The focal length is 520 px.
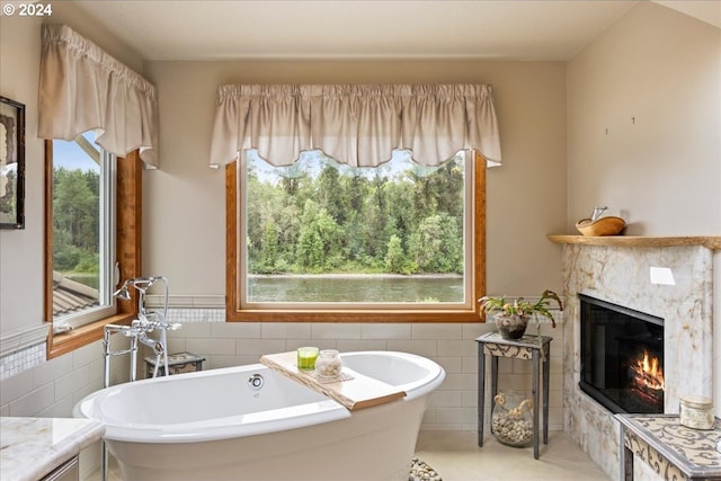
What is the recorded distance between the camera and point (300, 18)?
9.61 feet

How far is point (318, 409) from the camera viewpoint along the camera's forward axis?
88.7 inches

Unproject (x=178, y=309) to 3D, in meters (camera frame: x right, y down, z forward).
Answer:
(-1.26, 0.48, 3.63)

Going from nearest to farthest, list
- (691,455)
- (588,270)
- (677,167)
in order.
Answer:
(691,455) → (677,167) → (588,270)

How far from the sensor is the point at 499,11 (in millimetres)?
2828

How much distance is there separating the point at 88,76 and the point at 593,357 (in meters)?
3.34

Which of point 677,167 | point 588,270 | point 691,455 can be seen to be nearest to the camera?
point 691,455

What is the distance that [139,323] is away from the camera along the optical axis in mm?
2828

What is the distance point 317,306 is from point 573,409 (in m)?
1.86

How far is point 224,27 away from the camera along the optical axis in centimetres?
306

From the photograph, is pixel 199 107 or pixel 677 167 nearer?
pixel 677 167

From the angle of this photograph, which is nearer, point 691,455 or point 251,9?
point 691,455

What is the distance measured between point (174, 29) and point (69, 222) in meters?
1.28

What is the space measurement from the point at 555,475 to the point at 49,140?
3.25m

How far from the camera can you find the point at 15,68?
2.33m

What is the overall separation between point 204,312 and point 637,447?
107 inches

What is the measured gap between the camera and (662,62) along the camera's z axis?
8.21 feet

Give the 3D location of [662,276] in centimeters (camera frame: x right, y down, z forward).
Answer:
(142, 17, 244)

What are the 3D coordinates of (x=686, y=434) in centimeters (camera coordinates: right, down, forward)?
(117, 70, 187)

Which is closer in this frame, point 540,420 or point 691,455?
point 691,455

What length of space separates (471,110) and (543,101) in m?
0.54

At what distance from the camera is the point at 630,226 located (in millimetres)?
2795

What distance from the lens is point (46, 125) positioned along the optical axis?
8.16 feet
